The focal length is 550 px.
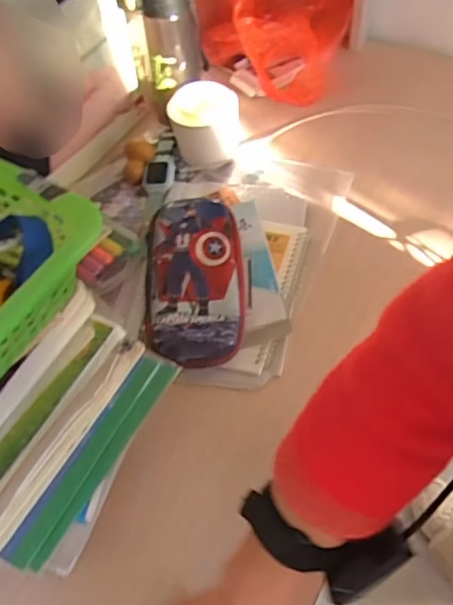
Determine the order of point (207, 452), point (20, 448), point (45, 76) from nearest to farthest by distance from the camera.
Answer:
point (20, 448) < point (207, 452) < point (45, 76)

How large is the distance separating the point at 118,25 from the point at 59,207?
1.674 ft

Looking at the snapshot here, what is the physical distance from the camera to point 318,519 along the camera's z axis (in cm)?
32.8

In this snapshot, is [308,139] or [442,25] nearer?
[308,139]

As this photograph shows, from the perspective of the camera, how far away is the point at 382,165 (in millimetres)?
766

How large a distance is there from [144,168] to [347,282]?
0.327m

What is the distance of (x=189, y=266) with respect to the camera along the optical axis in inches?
24.56

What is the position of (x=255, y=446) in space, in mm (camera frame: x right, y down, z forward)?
(29, 145, 555)

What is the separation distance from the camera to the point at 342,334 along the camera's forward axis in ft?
1.937

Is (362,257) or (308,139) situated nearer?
(362,257)

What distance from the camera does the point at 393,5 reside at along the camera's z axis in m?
0.858

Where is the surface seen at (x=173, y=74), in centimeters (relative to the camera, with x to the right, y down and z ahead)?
(-7.5, -31.9, 77.5)

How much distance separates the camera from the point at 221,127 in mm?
785

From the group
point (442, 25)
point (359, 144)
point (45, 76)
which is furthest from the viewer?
point (442, 25)

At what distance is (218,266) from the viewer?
61.9 cm

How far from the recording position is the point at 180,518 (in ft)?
1.730

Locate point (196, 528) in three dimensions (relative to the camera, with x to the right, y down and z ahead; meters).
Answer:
(-0.028, 0.214, 0.521)

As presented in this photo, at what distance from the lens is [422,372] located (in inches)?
10.81

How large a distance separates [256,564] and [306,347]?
245mm

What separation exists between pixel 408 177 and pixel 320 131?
0.146 meters

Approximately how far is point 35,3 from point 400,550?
615 millimetres

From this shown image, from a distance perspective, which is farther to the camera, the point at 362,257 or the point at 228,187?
the point at 228,187

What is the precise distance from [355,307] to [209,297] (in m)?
0.166
